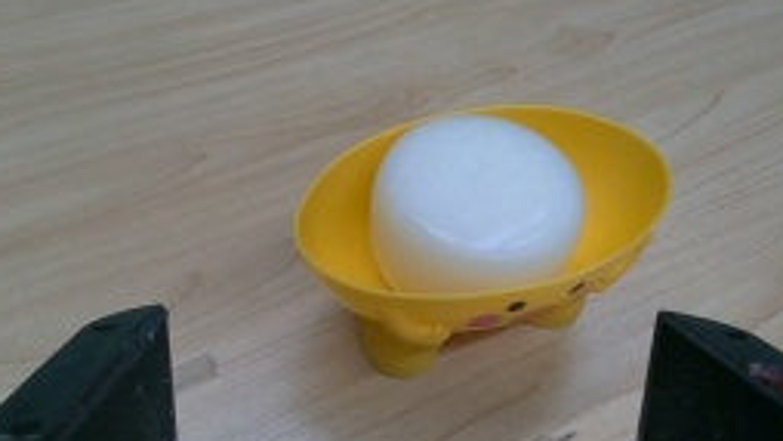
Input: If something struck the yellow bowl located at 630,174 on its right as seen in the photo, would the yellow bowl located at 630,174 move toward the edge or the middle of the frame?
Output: The middle
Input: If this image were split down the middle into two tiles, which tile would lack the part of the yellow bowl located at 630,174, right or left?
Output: Left
